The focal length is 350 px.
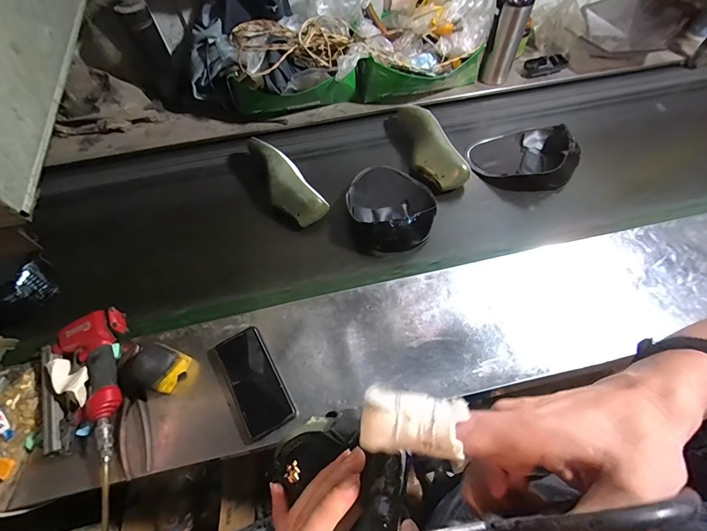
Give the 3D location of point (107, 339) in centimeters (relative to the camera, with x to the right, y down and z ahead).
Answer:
(-41.0, 12.4, 58.5)

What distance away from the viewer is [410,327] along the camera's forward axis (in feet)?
2.084

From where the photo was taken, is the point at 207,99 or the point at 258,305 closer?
the point at 258,305

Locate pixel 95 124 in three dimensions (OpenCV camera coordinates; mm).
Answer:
(-617, -336, 840)

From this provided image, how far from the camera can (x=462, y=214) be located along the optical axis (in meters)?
0.776

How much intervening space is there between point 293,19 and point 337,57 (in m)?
0.133

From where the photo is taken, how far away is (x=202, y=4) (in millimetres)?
791

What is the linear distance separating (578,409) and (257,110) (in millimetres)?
879

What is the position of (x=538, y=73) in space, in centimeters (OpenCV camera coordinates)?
(46.4, -48.2, 88.3)

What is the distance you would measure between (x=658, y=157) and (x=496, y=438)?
3.296 ft

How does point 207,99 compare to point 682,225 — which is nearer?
point 682,225

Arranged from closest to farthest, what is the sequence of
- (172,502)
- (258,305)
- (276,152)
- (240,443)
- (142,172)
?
(240,443)
(258,305)
(276,152)
(142,172)
(172,502)

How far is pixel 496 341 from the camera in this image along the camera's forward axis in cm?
62.1

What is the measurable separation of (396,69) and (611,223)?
60.7 centimetres

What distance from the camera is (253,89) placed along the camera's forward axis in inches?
31.68

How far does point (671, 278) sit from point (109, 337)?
1005 mm

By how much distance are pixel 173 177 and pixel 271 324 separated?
480 millimetres

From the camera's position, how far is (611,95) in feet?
2.848

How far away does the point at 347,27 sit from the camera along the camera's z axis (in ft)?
2.691

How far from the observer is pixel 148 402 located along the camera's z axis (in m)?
0.559

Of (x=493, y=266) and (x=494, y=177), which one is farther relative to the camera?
(x=494, y=177)

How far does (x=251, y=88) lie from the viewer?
80.5cm

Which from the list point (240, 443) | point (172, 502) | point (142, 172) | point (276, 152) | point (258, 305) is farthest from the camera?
point (172, 502)
